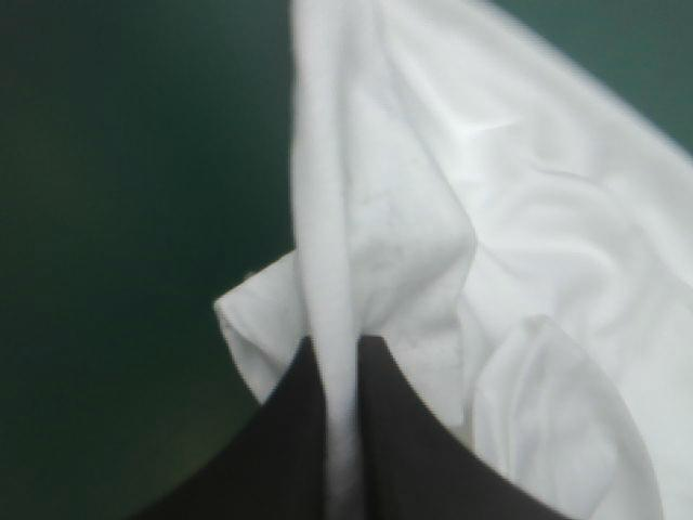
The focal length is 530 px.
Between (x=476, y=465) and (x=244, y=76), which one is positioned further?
(x=244, y=76)

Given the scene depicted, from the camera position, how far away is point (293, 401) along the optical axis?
8.8 cm

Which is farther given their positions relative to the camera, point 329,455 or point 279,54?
point 279,54

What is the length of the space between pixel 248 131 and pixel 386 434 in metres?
0.209

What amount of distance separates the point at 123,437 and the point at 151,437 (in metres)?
0.014

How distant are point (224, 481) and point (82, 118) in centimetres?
25.5

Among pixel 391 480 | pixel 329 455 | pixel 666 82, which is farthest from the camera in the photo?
pixel 666 82

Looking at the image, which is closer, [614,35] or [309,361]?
[309,361]

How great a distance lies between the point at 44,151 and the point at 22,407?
0.430 ft

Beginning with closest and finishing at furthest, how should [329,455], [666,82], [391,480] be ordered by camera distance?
[391,480] → [329,455] → [666,82]

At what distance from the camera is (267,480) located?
0.066 metres

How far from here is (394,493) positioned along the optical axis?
0.209ft

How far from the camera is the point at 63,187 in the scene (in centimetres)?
27.5

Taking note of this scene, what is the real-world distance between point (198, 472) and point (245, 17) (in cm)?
24.0

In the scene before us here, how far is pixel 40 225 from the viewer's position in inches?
10.87

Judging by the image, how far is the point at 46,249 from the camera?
275 mm

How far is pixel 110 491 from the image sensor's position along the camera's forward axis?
0.270m

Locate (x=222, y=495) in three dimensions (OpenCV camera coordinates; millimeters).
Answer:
(-14, 30, 62)

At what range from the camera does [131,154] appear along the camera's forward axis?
0.890 ft

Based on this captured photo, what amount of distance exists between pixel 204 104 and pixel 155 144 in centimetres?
3.2

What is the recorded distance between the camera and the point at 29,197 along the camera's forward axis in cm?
27.7

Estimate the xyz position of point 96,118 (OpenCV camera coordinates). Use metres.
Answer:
(-0.124, -0.058, 0.273)

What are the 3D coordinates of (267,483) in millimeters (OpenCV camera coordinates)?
(-9, 30, 66)
